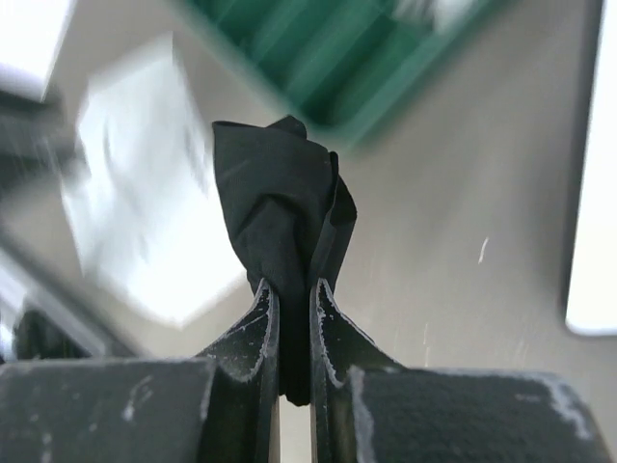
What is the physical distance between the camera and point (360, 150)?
0.362 meters

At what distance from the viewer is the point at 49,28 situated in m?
0.517

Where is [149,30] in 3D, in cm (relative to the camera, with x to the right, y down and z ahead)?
(-19.2, -24.7, 45.3)

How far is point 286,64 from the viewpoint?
1.142ft

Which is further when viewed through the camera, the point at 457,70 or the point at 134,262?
the point at 134,262

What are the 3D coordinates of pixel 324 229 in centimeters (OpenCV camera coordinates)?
(0.5, -0.2, 12.8)

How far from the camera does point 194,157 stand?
1.410 ft

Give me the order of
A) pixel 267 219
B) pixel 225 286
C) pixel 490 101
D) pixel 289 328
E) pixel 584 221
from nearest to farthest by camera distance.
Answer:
pixel 289 328 < pixel 267 219 < pixel 584 221 < pixel 490 101 < pixel 225 286

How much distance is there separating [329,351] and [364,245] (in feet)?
0.941

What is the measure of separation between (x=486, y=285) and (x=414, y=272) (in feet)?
0.202

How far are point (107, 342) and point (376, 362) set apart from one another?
490mm

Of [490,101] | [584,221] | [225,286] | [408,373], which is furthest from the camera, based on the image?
[225,286]

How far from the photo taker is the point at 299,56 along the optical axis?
1.157 ft

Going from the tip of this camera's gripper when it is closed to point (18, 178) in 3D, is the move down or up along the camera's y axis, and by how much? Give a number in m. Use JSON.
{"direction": "up", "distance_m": 0.057}

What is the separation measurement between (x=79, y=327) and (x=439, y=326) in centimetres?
43.7

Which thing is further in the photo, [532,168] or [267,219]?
[532,168]

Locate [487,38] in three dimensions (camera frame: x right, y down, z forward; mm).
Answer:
(154, -170, 322)

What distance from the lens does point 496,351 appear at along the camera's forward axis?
32.2cm

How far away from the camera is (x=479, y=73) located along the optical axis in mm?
325

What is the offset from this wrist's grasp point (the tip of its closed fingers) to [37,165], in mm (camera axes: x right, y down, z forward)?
(-177, -66, 100)

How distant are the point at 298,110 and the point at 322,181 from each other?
0.232 meters

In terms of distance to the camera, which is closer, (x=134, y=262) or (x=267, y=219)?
(x=267, y=219)

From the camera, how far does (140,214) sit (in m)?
0.457

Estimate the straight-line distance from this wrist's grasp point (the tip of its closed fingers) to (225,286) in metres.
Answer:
0.283

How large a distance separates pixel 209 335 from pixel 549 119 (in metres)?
0.390

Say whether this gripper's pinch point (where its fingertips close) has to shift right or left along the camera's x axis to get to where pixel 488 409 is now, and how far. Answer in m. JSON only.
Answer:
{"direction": "right", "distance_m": 0.019}

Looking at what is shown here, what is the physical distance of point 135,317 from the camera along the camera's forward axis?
0.462 metres
